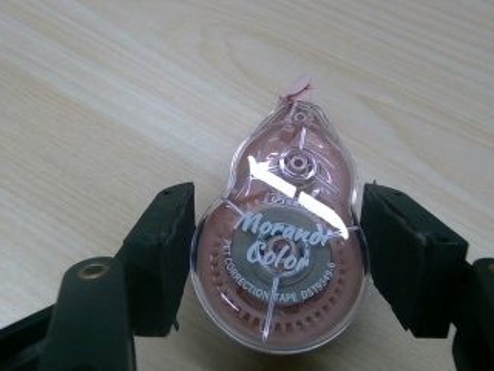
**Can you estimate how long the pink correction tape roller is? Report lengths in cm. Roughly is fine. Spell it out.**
six centimetres

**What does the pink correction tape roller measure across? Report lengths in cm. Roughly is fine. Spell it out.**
four centimetres

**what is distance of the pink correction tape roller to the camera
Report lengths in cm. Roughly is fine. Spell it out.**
eight centimetres

